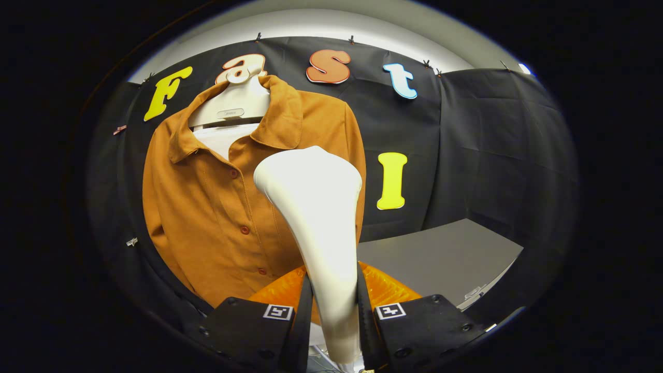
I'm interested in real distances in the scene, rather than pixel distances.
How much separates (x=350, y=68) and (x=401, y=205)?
867 mm

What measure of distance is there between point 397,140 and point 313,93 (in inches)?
25.59

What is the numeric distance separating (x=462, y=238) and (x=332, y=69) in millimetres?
937

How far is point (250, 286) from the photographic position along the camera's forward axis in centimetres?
24.5

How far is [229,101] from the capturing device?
18.7cm

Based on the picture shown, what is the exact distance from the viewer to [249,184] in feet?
0.68

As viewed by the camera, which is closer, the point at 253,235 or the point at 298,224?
the point at 298,224

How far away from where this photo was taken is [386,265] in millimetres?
339

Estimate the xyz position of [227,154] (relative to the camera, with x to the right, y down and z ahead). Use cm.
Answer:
(-14.4, -5.9, 18.8)

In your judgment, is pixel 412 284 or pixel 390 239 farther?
pixel 390 239

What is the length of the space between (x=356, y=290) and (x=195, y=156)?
0.26 metres

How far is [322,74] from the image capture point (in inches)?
23.16

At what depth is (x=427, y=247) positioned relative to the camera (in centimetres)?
37.9

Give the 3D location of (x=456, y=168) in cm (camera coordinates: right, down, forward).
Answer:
(73.4, -17.2, 82.9)

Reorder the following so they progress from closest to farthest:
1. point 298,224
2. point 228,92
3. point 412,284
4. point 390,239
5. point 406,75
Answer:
1. point 298,224
2. point 228,92
3. point 412,284
4. point 390,239
5. point 406,75

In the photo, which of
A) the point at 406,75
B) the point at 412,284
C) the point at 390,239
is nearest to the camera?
the point at 412,284

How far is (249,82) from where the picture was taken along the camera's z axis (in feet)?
0.63

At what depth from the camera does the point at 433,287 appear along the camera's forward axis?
0.818 ft

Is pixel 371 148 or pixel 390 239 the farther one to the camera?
pixel 371 148

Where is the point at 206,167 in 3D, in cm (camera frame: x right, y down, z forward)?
(-17.7, -4.1, 18.3)

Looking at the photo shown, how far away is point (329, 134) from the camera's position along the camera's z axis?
0.24 meters

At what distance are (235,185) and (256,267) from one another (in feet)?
0.52
